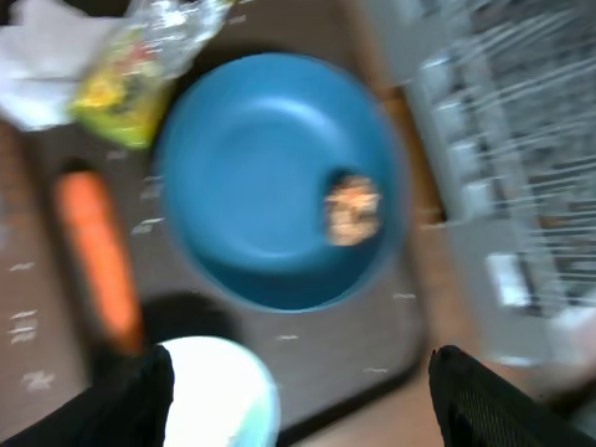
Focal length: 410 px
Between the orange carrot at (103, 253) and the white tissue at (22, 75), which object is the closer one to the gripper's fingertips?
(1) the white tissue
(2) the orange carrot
(2)
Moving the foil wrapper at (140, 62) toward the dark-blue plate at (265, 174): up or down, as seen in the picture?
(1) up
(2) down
(2)
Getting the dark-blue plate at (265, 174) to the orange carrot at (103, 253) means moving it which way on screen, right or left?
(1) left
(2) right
(1)
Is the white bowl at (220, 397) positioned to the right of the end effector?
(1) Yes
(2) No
(2)
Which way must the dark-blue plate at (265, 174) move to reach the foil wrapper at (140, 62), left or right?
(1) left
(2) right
(1)
